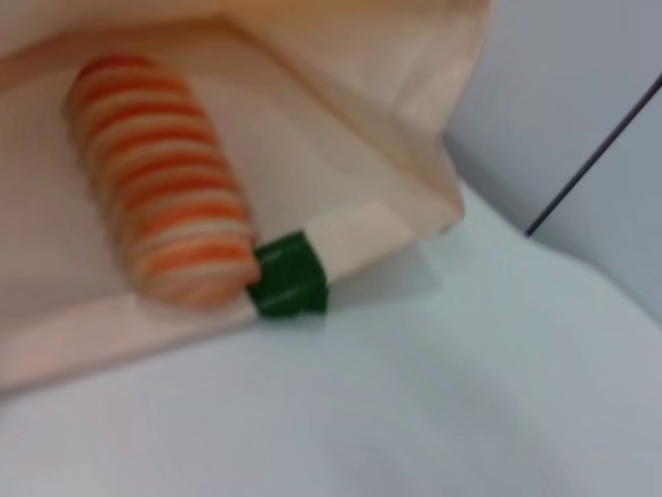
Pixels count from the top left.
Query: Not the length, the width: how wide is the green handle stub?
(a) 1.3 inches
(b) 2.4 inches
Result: (a)
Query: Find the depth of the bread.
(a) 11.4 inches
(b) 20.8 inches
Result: (a)
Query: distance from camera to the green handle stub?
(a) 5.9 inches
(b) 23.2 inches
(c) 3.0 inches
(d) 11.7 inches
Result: (d)
